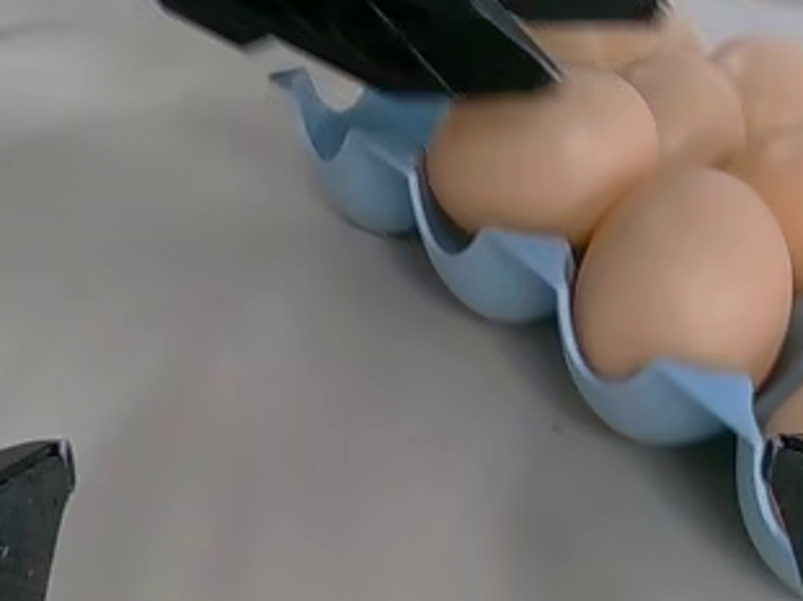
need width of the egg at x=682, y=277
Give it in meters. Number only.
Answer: 0.041
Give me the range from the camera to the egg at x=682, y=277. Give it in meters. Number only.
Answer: 0.191
